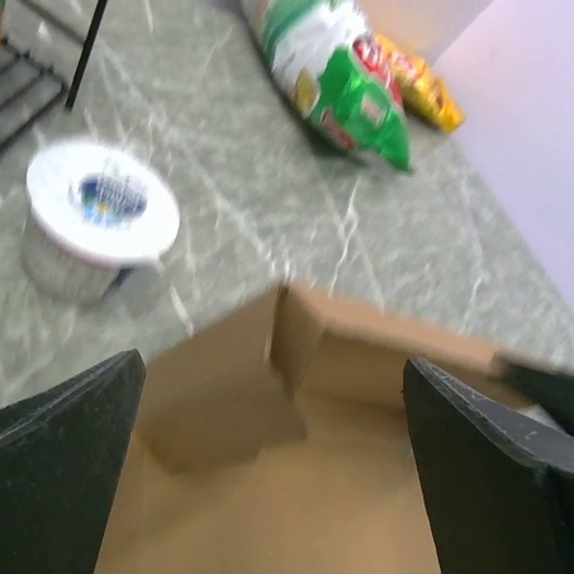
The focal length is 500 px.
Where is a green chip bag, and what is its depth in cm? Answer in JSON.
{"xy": [323, 56], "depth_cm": 44.5}
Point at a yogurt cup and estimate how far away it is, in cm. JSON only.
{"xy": [104, 214], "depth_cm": 23.6}
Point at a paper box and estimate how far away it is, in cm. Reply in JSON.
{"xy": [270, 493], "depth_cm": 28.7}
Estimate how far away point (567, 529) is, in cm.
6.2
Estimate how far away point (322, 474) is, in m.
0.32
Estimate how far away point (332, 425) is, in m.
0.34
